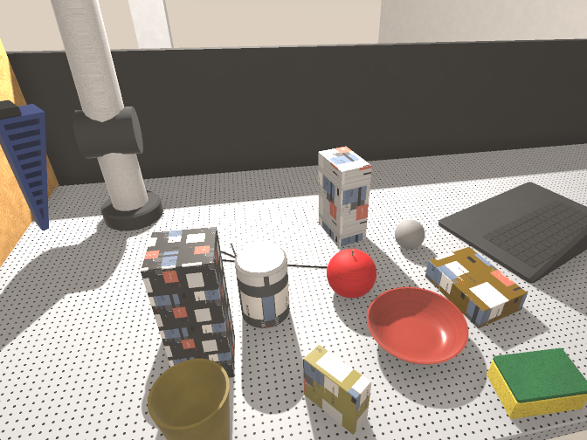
Looking at this photo, what's the depth of the box at <343, 195> (cm)? Round it.
=> ~71 cm
Looking at this photo, what's the depth of the sponge at <538, 382> (cm)? Round it.
=> ~47 cm
Looking at this photo, what's the depth of the ball at <410, 234> (cm)? Round it.
=> ~72 cm
Looking at this photo, what's the depth of the surface at <328, 90> (cm)? Round it.
=> ~98 cm
Looking at this photo, what's the depth of the surface at <321, 144> (cm)? Round it.
=> ~106 cm
